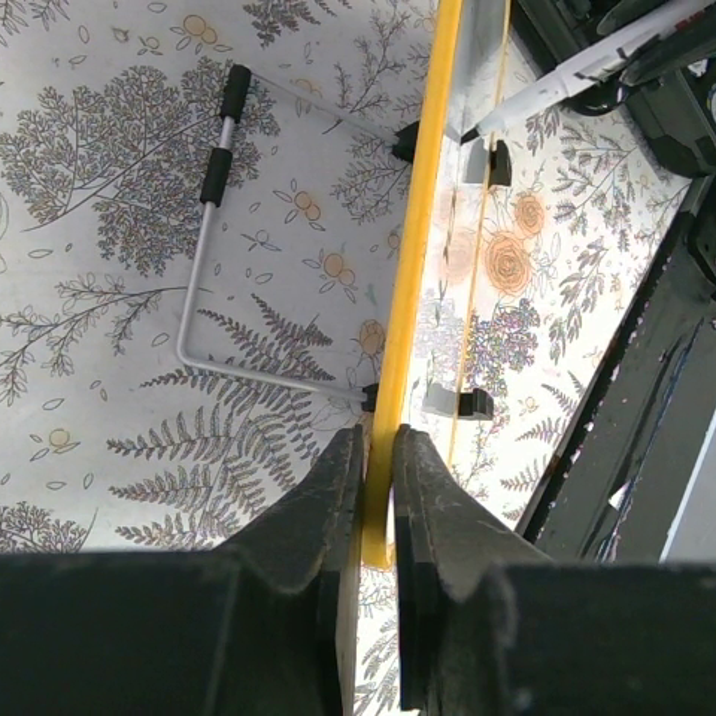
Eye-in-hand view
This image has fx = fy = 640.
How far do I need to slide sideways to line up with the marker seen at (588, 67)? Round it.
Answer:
right 6 cm
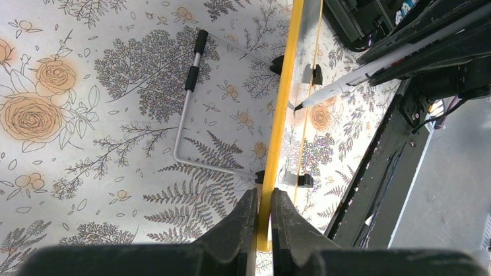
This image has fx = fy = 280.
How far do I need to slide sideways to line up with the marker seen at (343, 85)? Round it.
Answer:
right 5 cm
